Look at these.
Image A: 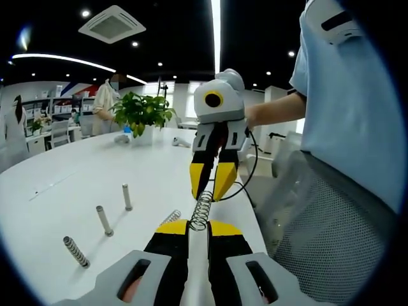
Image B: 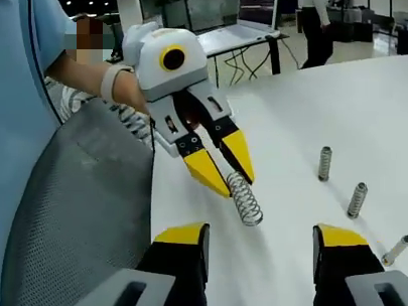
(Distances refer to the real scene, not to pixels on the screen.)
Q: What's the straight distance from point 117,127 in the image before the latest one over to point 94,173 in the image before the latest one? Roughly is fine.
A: Straight line: 47 inches.
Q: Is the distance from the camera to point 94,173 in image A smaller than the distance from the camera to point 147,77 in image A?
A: yes
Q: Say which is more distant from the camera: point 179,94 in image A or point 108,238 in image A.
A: Point 179,94 in image A is farther.
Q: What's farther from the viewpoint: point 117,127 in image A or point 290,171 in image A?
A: It would be point 117,127 in image A.
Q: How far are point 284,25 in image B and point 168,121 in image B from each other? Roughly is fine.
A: approx 230 inches
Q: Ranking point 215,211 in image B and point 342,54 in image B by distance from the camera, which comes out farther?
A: My answer is point 342,54 in image B.
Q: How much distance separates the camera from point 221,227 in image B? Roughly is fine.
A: Looks like 11 inches.
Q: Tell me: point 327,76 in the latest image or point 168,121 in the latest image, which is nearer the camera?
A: Point 168,121 in the latest image is nearer.
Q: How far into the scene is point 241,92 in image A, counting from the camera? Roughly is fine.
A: Estimated at 7 inches.
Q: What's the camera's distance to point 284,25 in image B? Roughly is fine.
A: About 180 inches from the camera.
